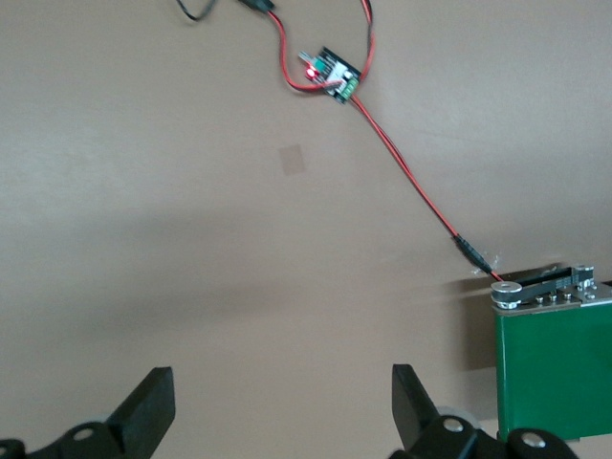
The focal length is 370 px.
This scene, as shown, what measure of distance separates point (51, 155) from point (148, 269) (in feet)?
0.505

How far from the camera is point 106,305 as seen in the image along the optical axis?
0.416m

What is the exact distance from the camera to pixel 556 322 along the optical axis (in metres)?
0.367

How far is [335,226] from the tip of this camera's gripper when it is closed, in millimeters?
259

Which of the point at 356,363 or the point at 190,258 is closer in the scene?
the point at 190,258

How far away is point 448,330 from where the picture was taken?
0.439m

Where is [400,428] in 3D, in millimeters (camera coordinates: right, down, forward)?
(34, 73, 137)

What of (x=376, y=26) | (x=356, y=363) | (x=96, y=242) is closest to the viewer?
(x=376, y=26)

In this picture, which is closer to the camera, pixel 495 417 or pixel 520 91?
pixel 520 91

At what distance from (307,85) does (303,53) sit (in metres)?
0.031

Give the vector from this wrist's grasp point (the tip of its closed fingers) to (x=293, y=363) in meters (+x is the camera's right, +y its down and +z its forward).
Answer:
(-0.009, 0.092, 0.274)

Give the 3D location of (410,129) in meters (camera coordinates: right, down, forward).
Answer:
(0.108, -0.111, 0.394)

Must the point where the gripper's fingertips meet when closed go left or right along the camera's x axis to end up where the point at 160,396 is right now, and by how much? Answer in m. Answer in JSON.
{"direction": "left", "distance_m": 0.045}

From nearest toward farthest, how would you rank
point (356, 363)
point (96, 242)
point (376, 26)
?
point (376, 26) < point (96, 242) < point (356, 363)

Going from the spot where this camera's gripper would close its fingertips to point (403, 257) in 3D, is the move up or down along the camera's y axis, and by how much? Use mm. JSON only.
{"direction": "up", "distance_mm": 35}

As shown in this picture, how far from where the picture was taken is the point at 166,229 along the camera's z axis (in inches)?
15.85

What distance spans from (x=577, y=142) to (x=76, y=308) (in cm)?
58.7

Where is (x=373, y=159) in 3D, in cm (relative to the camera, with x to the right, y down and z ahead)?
(6.9, -8.0, 39.8)

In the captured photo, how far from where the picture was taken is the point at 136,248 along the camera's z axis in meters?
0.405

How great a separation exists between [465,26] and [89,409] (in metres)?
0.600

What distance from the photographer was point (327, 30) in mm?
371

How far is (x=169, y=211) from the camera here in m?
0.399

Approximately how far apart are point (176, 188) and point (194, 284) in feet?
0.353

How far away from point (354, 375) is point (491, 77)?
1.200 feet

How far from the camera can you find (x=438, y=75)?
1.261 ft

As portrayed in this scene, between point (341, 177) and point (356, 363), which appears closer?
point (341, 177)

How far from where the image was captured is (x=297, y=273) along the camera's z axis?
41.8 cm
